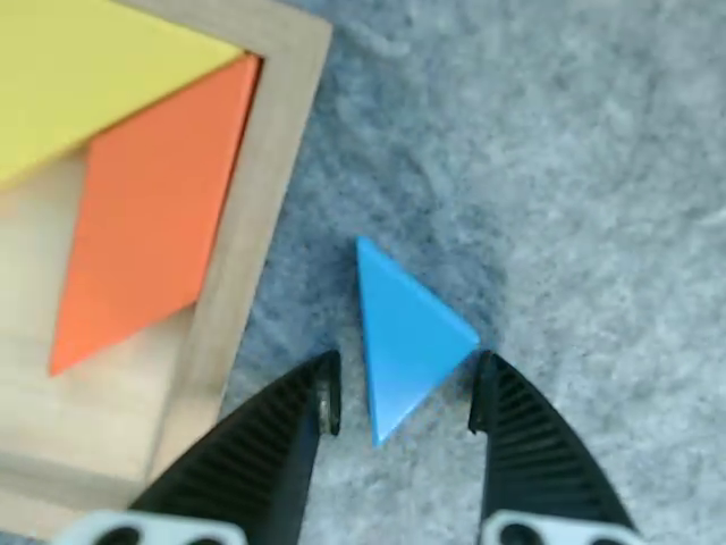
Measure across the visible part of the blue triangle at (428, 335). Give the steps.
Actual span: about 2.5 cm
Edges: (364, 341), (475, 332)
Span in the image = sqrt((475 - 364)^2 + (341 - 332)^2) = 111 px
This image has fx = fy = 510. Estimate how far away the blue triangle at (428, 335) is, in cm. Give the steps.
Distance from the camera = focal length * actual span / span in the image = 510 * 2.5 / 111 = 11.5 cm
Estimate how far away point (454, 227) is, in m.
0.112
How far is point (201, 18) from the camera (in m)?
0.092
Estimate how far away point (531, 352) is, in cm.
12.0
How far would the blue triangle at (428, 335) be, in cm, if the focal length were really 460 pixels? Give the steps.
Distance from the camera = focal length * actual span / span in the image = 460 * 2.5 / 111 = 10.4 cm
